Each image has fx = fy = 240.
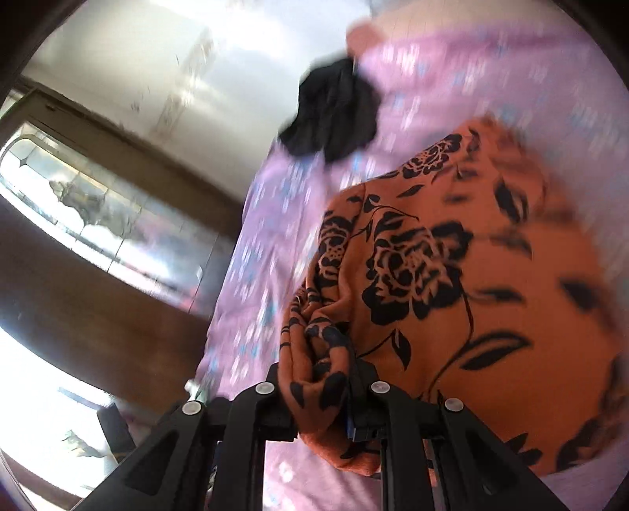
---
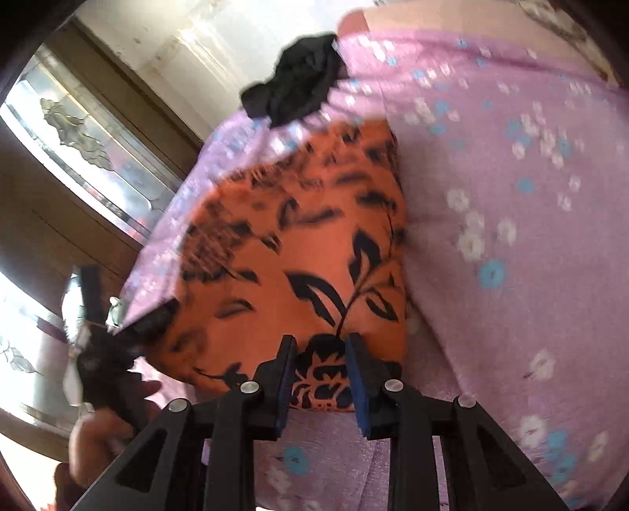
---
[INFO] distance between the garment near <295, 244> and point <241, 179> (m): 0.17
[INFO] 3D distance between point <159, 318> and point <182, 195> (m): 0.51
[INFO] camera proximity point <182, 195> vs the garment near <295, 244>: garment near <295, 244>
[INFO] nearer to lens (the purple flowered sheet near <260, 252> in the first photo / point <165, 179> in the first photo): purple flowered sheet near <260, 252> in the first photo
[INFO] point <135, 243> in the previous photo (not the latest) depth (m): 0.72
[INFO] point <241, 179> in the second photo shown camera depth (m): 0.27
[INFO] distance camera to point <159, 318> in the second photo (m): 0.17
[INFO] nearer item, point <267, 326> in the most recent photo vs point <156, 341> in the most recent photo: point <267, 326> in the most recent photo
